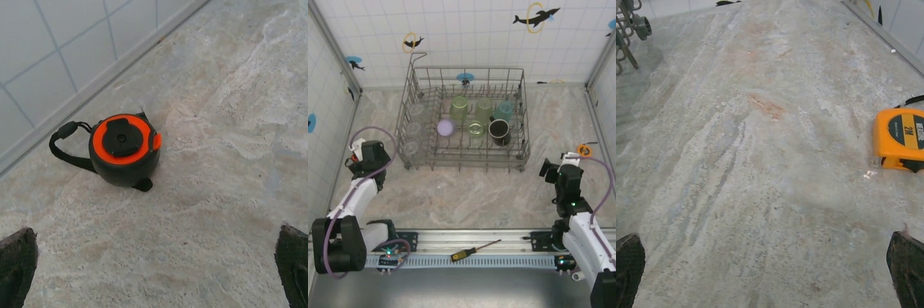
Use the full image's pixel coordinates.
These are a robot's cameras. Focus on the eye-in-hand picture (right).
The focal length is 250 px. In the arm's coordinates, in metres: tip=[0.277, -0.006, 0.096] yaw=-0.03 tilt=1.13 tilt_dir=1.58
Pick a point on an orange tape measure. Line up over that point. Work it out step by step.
Orange tape measure: at (911, 139)
Spot straight below the gripper: (777, 293)
Gap right in the picture: about 0.116 m
Gap up in the picture: about 0.109 m
Picture right, in the arm's axes = (cos(yaw), sin(yaw)) = (cos(-0.03), sin(-0.03)) = (1.000, -0.030)
Picture up, in the arm's axes = (-sin(yaw), cos(yaw)) = (0.030, 1.000)
Move = gap right * picture right + gap up * picture up = 0.116 * (1.000, -0.030) + 0.109 * (0.030, 1.000) = (0.119, 0.106) m
New position = tip + move = (0.277, -0.006) + (0.119, 0.106) = (0.396, 0.100) m
Length of the move = sqrt(0.119^2 + 0.106^2) = 0.159 m
Lined up already (within 0.02 m)? 0.159 >= 0.02, so no
